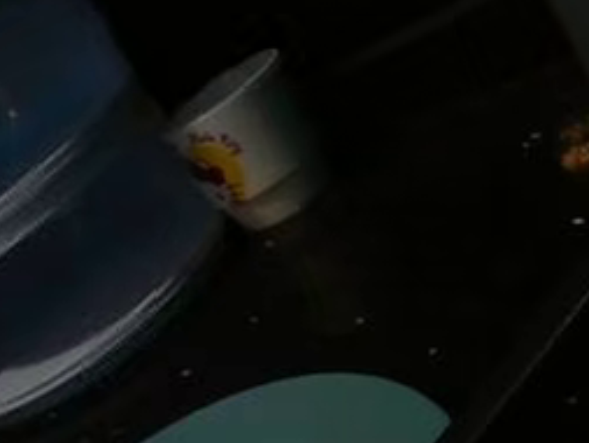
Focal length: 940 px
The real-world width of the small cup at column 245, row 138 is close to 7.1 cm.
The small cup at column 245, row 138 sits 54.2 cm from the camera.
